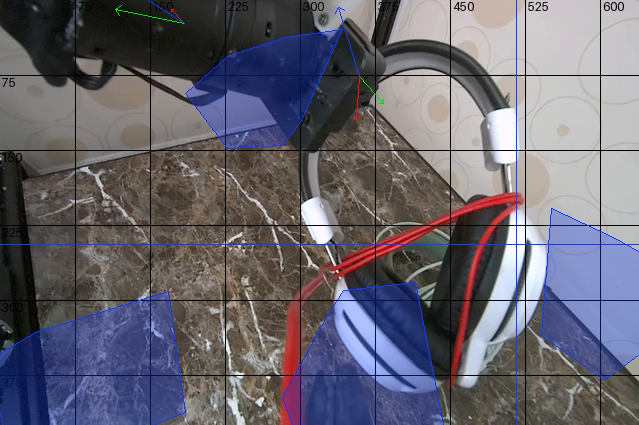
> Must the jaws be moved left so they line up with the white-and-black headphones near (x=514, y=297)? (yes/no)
no
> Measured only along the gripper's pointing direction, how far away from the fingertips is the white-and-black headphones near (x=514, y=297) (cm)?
7.6
